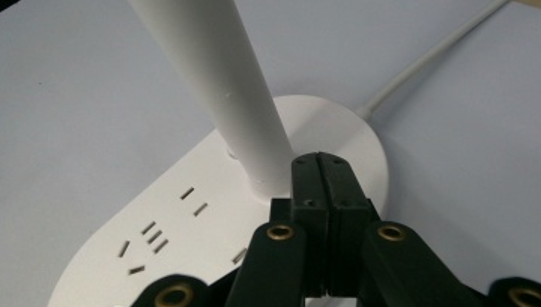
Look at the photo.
Input: If I'm looking through this camera, how far away is pixel [125, 103]? (in mm) Just the number.
Output: 263
Input: If I'm looking through this camera, how far away is pixel [65, 169]? (in mm) Just the number.
Output: 243
Input: If I'm looking through this camera, how far away is pixel [155, 86]? (in mm) Just the number.
Output: 264
Input: If I'm looking through this camera, how far away is pixel [83, 69]? (in mm) Just the number.
Output: 305
Input: If I'm looking through this camera, how far away is pixel [401, 72]? (in mm) Just the number.
Output: 197
Input: If I'm looking through this camera, how far away is pixel [148, 223]? (in mm) Just the number.
Output: 161
Input: Distance, pixel [155, 86] to pixel [72, 60]? (in mm) Just the number.
Output: 116
Input: Tell me the distance from the viewpoint to pixel [72, 60]. (in mm) Just the number.
Output: 318
